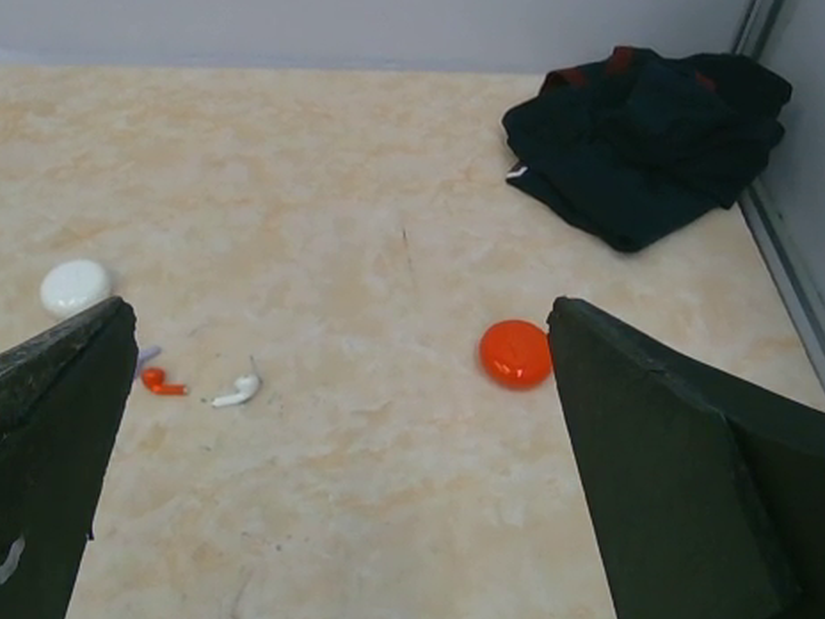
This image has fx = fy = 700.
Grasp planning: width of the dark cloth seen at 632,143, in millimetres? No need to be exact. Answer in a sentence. The breadth of the dark cloth seen at 632,143 is about 209 mm.
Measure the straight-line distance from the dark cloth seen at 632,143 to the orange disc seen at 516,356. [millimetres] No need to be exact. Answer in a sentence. distance from the dark cloth seen at 632,143 to the orange disc seen at 516,356 is roughly 217 mm
